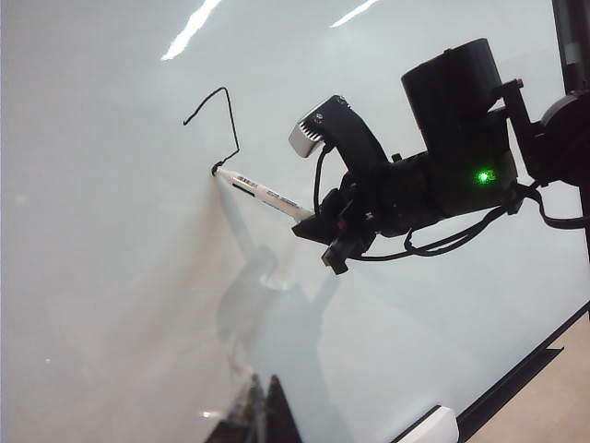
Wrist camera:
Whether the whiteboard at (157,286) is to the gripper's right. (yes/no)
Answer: No
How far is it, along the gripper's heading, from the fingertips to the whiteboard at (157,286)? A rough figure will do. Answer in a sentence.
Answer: Looking down the gripper's axis, the fingertips are behind the whiteboard at (157,286) by 28 cm.
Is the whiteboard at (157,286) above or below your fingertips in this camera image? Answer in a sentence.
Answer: In the camera image, the whiteboard at (157,286) is above the fingertips.
